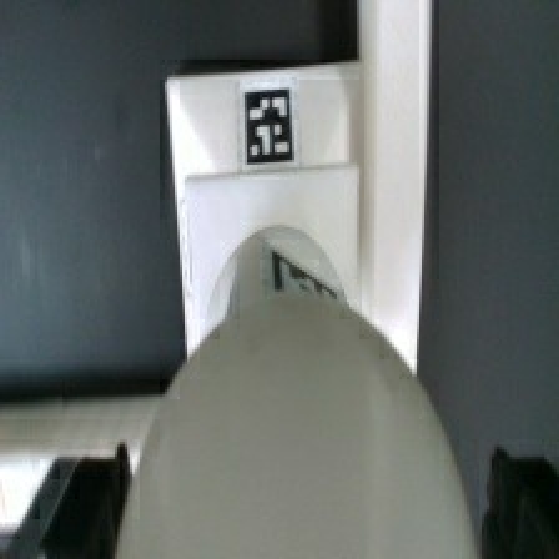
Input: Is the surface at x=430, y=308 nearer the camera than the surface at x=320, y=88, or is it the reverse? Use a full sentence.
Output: In this photo, of the surface at x=430, y=308 and the surface at x=320, y=88, the one closer to the camera is the surface at x=320, y=88.
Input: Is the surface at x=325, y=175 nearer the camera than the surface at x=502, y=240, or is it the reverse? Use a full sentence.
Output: In this photo, of the surface at x=325, y=175 and the surface at x=502, y=240, the one closer to the camera is the surface at x=325, y=175.
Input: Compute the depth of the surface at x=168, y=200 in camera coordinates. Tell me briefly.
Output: The depth of the surface at x=168, y=200 is 0.188 metres.
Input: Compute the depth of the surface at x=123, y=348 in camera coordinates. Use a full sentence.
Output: Seen from the camera, the surface at x=123, y=348 lies at a depth of 0.200 metres.
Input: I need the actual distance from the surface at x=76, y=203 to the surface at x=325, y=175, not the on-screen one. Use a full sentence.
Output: Measured in 3D, the distance from the surface at x=76, y=203 to the surface at x=325, y=175 is 0.125 metres.
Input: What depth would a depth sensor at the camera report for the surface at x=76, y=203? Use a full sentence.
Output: Measured from the camera, the surface at x=76, y=203 is 0.186 metres away.
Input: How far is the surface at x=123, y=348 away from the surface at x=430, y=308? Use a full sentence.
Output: The surface at x=123, y=348 and the surface at x=430, y=308 sit about 0.158 metres from each other.
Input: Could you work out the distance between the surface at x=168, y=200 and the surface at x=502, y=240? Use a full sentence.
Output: The surface at x=502, y=240 lies at a distance from the surface at x=168, y=200 of about 0.167 metres.
